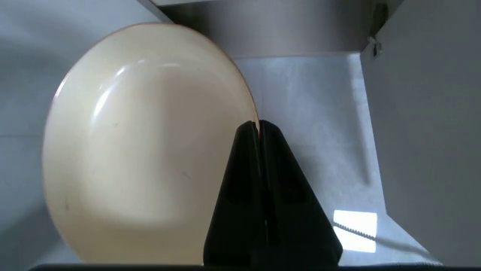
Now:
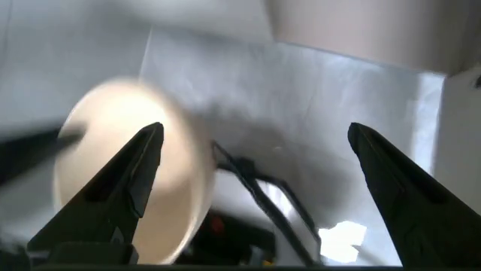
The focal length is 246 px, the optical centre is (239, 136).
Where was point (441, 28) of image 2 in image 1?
[343, 14]
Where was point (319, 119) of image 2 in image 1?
[275, 116]
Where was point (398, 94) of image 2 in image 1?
[335, 77]
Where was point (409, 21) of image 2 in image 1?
[317, 15]
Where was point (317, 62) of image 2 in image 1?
[259, 68]
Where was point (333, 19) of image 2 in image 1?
[255, 30]
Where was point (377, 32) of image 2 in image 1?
[294, 31]
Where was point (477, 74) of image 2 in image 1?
[373, 44]
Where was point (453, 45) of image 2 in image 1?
[357, 25]
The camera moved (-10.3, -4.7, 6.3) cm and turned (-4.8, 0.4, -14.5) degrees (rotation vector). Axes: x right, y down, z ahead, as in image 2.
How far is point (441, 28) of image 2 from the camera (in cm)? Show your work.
Match in image 1: (343, 14)
Lens distortion: small
With the camera's turn undone = (343, 14) rotated by (4.8, -0.4, 14.5) degrees = (376, 19)
Shift in x = 376 - 441 = -65 px
Pixels from centre = 376 - 239 = 137 px
Depth = (focal length · move right - pixels from centre · move ahead) / shift = (246 · (-10.3) - 137 · 6.3) / (-65) = (-2533.8 - 863.1) / (-65) = -3396.9 / (-65) = 52.3 cm
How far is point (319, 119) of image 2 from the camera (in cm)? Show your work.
Match in image 1: (275, 116)
Lens distortion: small
With the camera's turn undone = (275, 116) rotated by (4.8, -0.4, 14.5) degrees = (280, 105)
Shift in x = 280 - 319 = -39 px
Pixels from centre = 280 - 239 = 41 px
Depth = (focal length · move right - pixels from centre · move ahead) / shift = (246 · (-10.3) - 41 · 6.3) / (-39) = (-2533.8 - 258.3) / (-39) = -2792.1 / (-39) = 71.6 cm
